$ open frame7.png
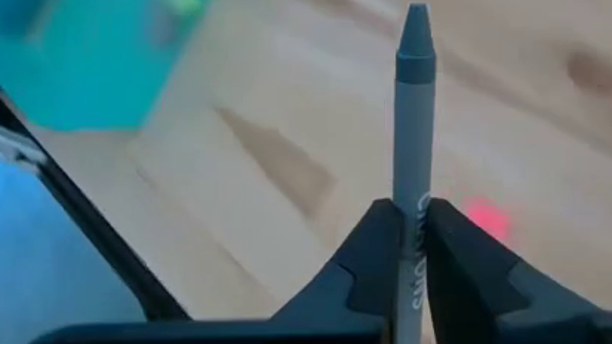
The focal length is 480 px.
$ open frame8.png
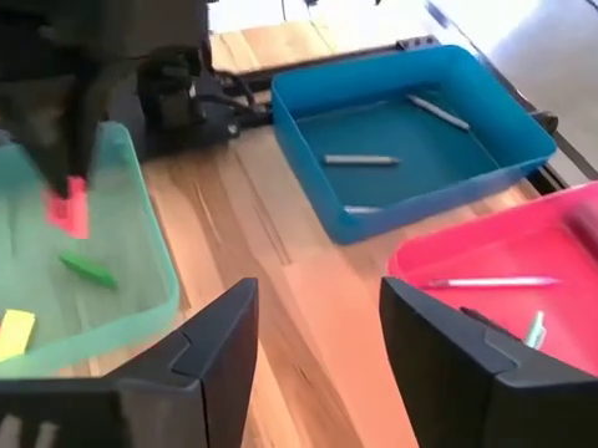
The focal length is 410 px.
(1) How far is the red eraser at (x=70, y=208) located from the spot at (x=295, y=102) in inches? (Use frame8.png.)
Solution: Approx. 11.5 in.
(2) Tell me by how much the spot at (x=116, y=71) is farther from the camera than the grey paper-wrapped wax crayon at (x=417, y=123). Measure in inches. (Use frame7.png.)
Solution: Approx. 9.3 in.
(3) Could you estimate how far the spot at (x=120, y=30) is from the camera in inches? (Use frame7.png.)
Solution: Approx. 15.4 in.
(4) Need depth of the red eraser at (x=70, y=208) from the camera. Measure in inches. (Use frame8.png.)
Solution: Approx. 8.8 in.
